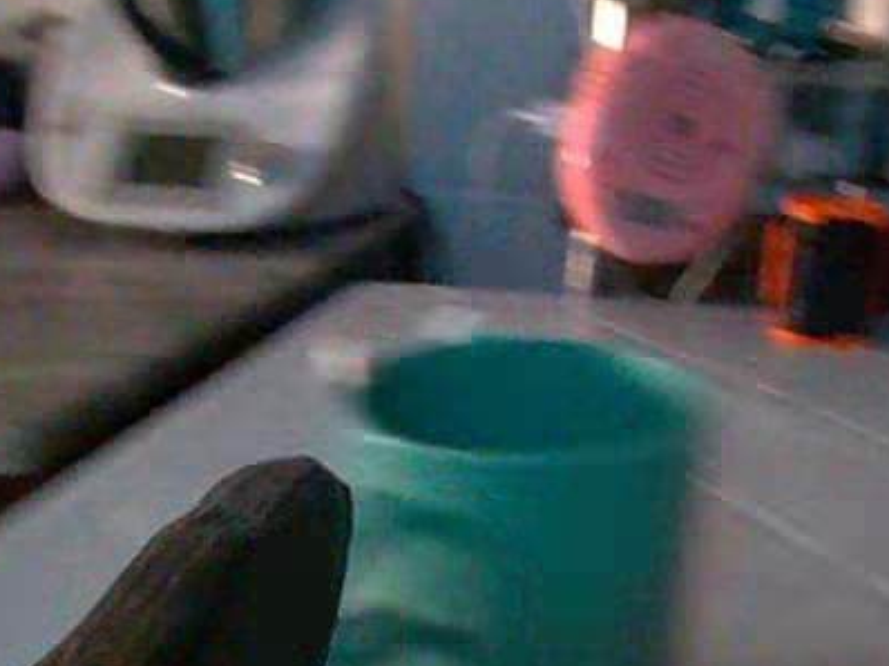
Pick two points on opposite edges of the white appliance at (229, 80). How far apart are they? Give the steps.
True size ≈ 32.0 cm
Edges: (36, 80), (400, 80)
Size in pixels = 400 - 36 = 364 px
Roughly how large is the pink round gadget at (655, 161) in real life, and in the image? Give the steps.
True size ≈ 15.1 cm
Edges: (626, 257), (699, 20)
Size in pixels = sqrt((699 - 626)^2 + (257 - 20)^2) = 248 px
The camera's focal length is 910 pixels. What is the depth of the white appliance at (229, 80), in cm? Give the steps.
Depth = focal length * true size / size in pixels = 910 * 32.0 / 364 = 80.0 cm
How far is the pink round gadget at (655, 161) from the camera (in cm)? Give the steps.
Depth = focal length * true size / size in pixels = 910 * 15.1 / 248 = 55.4 cm
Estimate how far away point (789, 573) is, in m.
0.31
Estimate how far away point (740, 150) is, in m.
0.59
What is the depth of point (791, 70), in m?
0.59
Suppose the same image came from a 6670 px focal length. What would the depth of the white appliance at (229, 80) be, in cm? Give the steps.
Depth = focal length * true size / size in pixels = 6670 * 32.0 / 364 = 586.4 cm
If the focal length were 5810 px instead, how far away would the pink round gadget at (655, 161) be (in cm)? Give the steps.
Depth = focal length * true size / size in pixels = 5810 * 15.1 / 248 = 353.8 cm
